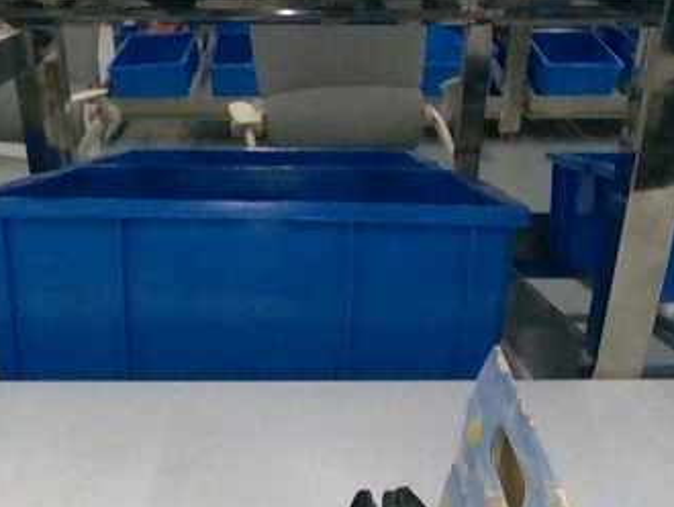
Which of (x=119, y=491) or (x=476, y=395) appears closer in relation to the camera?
(x=476, y=395)

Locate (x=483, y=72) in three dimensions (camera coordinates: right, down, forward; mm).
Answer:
(210, -259, 1224)

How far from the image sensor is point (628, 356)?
647 mm

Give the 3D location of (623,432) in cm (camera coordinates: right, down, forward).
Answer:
(20.5, 12.8, 58.4)

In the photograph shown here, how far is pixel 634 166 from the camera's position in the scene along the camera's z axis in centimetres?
59.1

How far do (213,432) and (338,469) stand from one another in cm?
9.6

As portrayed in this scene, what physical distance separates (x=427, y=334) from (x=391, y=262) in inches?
2.85

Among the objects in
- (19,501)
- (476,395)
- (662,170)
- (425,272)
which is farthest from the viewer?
(425,272)

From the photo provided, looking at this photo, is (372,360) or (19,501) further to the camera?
(372,360)

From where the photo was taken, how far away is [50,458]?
542mm

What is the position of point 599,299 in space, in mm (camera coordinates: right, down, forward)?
(205, 37, 648)

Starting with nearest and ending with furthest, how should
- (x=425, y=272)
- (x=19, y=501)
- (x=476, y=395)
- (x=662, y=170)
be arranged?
(x=476, y=395) < (x=19, y=501) < (x=662, y=170) < (x=425, y=272)

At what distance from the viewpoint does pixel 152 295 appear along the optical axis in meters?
0.688

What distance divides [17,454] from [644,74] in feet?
1.652

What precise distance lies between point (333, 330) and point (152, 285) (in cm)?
15.8

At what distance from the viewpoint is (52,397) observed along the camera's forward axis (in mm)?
607

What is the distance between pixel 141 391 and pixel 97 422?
0.151 ft

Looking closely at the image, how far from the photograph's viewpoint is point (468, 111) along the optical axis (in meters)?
1.233

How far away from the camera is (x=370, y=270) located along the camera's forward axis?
0.689 meters

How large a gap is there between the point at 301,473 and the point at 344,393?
9.6 cm

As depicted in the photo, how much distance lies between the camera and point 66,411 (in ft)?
1.939

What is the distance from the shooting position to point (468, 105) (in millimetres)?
1230

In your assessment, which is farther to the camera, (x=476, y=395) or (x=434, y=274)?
(x=434, y=274)
